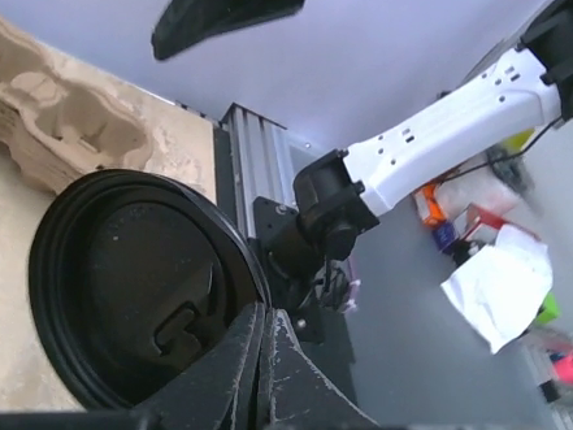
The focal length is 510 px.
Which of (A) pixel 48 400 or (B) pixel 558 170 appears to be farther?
(B) pixel 558 170

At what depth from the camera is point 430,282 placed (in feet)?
2.57

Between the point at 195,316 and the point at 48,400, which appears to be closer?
the point at 195,316

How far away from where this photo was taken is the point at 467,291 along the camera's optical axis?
78.3 cm

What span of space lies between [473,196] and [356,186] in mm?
448

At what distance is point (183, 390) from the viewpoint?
3.30 inches

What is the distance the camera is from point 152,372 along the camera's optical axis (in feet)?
0.52

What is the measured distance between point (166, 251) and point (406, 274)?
641 mm

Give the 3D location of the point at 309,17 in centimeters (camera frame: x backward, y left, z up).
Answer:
(-69.4, -3.2, 26.7)

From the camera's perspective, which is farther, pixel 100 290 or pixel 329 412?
pixel 100 290

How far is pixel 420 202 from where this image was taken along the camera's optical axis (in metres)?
0.93

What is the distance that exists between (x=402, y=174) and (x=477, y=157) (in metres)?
0.46

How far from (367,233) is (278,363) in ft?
2.23

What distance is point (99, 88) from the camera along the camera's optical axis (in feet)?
1.59

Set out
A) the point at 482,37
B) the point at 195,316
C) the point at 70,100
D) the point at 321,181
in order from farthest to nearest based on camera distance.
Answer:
1. the point at 482,37
2. the point at 321,181
3. the point at 70,100
4. the point at 195,316

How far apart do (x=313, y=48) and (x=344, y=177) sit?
29.3cm

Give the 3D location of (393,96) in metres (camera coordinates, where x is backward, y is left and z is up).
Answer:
(-0.807, -0.169, 0.187)

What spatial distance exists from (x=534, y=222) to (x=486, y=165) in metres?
0.17

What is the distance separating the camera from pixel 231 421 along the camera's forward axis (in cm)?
7.0

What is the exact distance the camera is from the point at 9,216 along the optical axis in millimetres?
435

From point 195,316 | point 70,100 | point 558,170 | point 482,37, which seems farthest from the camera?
point 558,170

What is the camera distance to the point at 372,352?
0.59 m

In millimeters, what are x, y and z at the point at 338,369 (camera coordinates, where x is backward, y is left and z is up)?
(-537, -56, -166)
